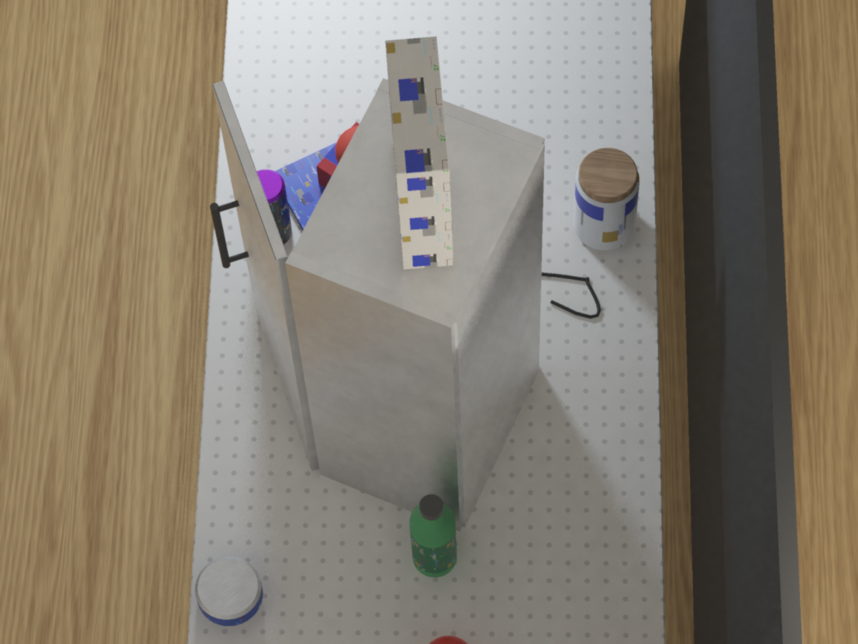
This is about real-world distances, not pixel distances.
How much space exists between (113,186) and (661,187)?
918 millimetres

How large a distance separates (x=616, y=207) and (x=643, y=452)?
0.325 meters

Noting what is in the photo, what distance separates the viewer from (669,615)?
13.203 feet

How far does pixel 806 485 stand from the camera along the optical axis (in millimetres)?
4113

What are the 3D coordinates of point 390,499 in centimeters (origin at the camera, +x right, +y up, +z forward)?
(-5.0, -23.1, 339.9)

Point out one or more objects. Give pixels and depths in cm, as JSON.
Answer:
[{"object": "jar", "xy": [605, 199], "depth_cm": 343.8}, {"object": "box", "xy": [420, 152], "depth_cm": 270.1}]

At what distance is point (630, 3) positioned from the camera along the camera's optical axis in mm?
3742

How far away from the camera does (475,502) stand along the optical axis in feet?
11.140

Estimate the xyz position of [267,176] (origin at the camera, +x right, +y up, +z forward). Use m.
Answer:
(-0.216, 0.194, 3.478)

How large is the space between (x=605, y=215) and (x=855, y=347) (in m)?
0.893

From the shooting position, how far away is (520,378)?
11.053 feet

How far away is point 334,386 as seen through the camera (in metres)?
3.142

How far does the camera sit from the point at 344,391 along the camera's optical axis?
123.76 inches

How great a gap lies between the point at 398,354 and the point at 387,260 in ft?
0.448

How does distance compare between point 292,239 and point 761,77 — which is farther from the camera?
point 292,239

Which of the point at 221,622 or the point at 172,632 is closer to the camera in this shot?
the point at 221,622

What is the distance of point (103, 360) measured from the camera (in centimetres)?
424.2

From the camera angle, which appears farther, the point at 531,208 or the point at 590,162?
the point at 590,162
